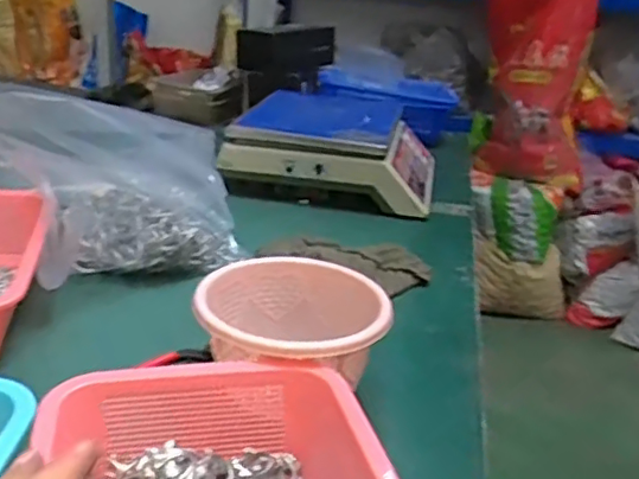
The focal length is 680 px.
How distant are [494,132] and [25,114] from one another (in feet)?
5.538

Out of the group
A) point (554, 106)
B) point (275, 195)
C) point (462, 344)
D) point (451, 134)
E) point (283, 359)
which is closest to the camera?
point (283, 359)

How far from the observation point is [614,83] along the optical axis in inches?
92.51

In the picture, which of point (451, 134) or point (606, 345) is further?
point (606, 345)

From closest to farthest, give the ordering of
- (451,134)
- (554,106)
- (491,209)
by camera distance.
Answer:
1. (451,134)
2. (554,106)
3. (491,209)

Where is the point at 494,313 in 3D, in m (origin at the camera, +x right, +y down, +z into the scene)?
(0.624, 0.264, 2.472)

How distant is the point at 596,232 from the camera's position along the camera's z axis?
7.821 feet

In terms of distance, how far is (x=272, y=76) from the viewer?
4.217ft

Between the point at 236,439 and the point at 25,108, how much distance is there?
1.663ft

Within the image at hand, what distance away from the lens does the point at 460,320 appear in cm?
70.0

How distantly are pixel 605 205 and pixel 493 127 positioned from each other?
0.568 m

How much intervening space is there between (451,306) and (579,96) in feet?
5.102

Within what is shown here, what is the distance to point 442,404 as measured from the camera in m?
0.532

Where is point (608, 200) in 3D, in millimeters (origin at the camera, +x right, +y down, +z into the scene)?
(1006, -134, 2436)

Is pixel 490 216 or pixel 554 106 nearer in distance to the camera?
pixel 554 106

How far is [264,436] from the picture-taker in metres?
0.474

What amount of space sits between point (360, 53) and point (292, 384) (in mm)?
1087

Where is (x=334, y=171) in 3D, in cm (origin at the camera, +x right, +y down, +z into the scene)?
(2.1, -9.6, 96.2)

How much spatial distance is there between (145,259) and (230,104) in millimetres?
706

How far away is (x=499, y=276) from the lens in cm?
239.0

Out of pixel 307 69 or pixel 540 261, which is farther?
pixel 540 261

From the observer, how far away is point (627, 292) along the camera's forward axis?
2.360 m

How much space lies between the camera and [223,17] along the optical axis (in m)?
2.443
